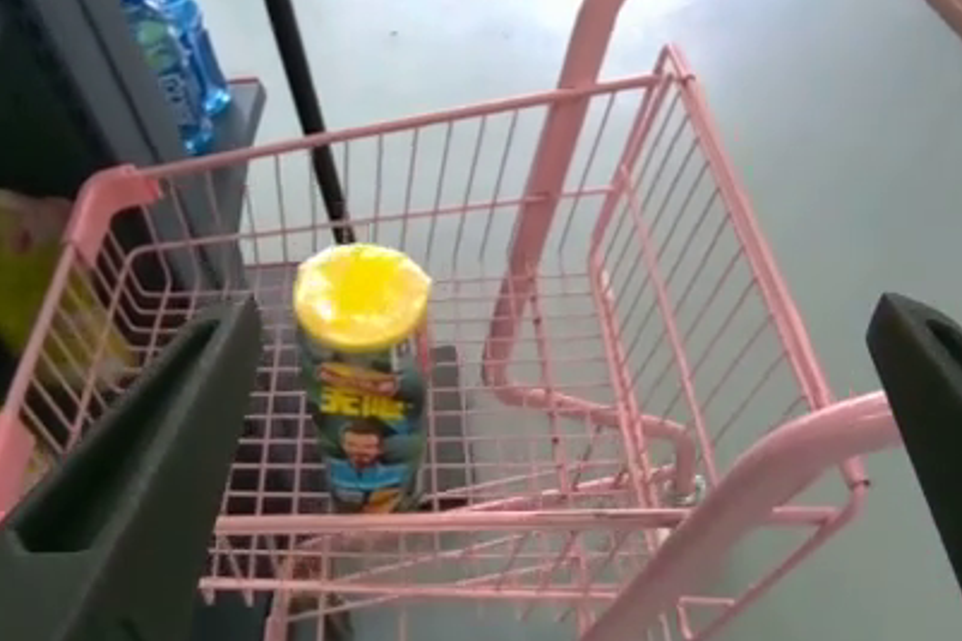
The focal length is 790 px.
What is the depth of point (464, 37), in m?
2.142
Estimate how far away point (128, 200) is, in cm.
58.2
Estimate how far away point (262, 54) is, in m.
2.075
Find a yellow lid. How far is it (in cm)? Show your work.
Position in the image: (363, 286)
Opposite edges: (296, 287), (426, 309)
Apparent size = sqrt((426 - 296)**2 + (309 - 287)**2) = 132 px
Physical size ~ 6.5 cm
Depth = focal length * physical size / apparent size = 790 * 6.5 / 132 = 38.9 cm
